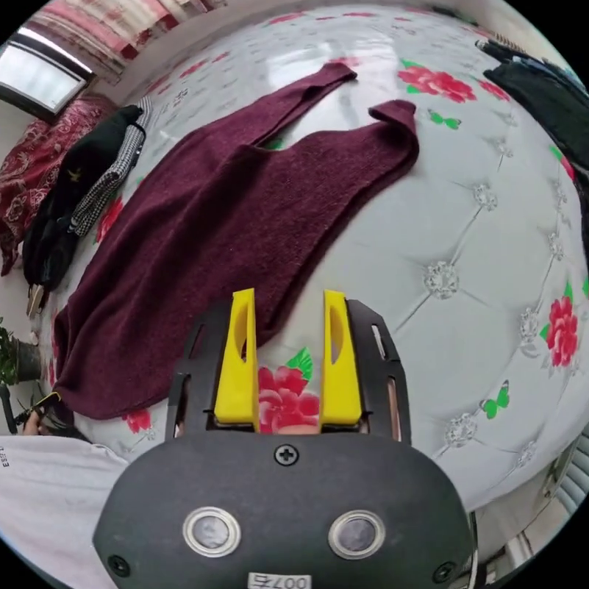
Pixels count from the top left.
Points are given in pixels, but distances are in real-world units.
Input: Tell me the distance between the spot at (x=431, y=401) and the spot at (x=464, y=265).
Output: about 127 mm
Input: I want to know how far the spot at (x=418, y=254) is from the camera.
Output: about 172 mm
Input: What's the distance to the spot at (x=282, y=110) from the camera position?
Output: about 251 mm
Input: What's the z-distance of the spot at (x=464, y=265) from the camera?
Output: about 157 mm
